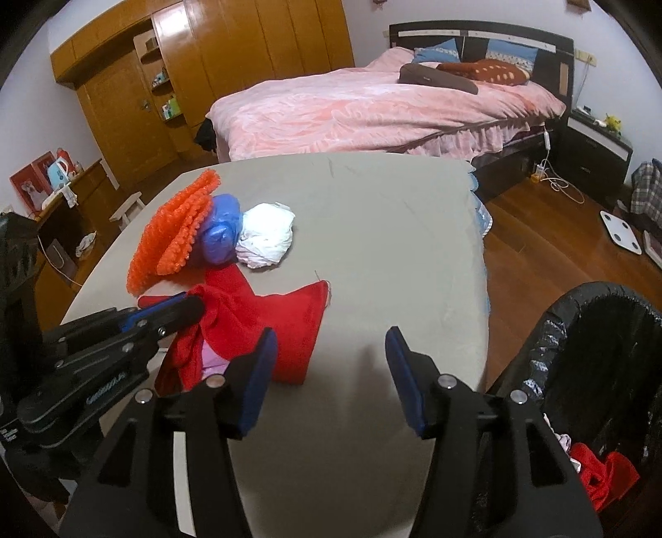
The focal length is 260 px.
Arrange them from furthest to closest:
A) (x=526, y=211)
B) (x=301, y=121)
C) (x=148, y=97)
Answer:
(x=148, y=97), (x=526, y=211), (x=301, y=121)

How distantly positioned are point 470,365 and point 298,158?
36.4cm

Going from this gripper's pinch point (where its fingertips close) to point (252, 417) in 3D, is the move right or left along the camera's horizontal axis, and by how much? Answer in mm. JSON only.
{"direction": "left", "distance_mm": 27}

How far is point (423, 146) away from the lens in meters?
0.64

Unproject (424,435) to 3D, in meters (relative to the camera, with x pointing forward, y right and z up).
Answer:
(0.062, 0.028, -0.050)

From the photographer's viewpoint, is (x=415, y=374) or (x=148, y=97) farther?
(x=148, y=97)

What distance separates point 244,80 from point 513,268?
10.034 feet

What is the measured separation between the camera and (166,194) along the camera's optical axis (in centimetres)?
42.3

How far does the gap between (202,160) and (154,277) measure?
2672 millimetres

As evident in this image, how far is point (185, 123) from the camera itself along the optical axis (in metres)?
2.25

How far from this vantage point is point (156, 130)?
2.29 meters

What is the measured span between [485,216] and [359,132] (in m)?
0.36

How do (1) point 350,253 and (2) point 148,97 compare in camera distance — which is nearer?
(1) point 350,253

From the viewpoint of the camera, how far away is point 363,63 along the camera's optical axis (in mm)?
2442

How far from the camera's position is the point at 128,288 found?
0.22 meters

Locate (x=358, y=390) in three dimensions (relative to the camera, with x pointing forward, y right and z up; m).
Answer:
(0.136, 0.016, -0.069)

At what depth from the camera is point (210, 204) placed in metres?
0.19

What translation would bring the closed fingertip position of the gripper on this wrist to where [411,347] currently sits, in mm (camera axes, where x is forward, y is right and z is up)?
(19, 49, -11)

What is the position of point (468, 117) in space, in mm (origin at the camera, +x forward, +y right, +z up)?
(640, 453, 511)

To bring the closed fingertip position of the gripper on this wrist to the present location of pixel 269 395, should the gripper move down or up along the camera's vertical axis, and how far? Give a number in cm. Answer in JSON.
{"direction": "down", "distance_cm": 4.1}

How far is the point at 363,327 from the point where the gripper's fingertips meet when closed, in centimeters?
4.0

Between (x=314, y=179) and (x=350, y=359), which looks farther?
(x=314, y=179)

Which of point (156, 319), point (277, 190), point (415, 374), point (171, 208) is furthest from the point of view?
point (277, 190)

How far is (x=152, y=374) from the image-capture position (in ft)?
0.52

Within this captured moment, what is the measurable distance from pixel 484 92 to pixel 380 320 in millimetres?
1086

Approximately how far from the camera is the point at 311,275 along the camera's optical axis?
204 mm

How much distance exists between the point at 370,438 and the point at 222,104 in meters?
1.65
